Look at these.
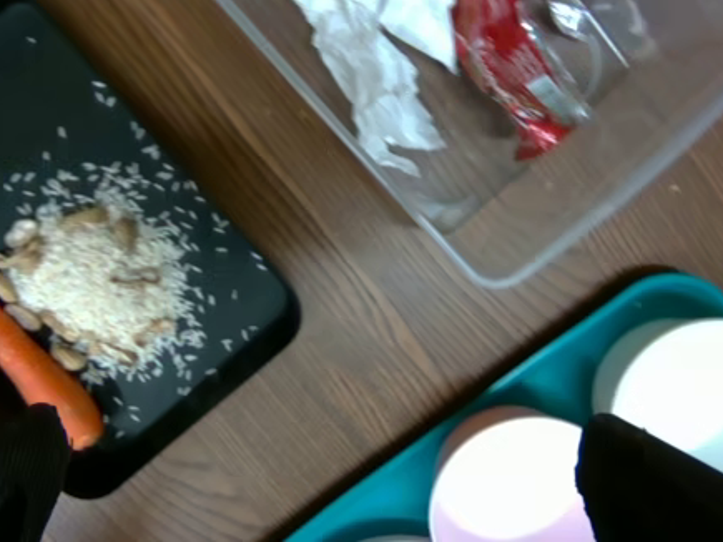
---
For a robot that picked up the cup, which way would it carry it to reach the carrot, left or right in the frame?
left
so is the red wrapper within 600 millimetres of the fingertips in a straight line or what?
yes
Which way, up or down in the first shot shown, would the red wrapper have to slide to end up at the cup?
down
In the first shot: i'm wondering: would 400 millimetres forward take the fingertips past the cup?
yes
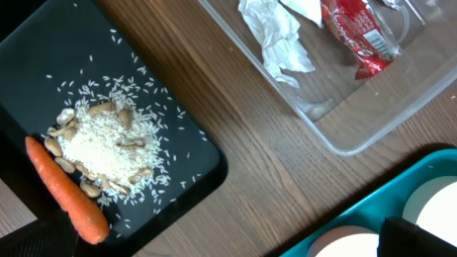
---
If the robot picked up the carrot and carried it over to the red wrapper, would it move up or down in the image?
up
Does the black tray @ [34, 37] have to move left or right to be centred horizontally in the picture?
right
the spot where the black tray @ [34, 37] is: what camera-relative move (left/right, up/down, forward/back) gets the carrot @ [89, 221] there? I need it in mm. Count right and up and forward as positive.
[-60, 190, 4]
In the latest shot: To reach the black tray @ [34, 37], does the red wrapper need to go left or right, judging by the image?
left
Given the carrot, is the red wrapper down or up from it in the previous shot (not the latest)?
up
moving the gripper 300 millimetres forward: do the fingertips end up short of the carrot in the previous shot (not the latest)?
no
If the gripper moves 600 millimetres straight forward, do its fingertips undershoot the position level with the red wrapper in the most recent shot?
no
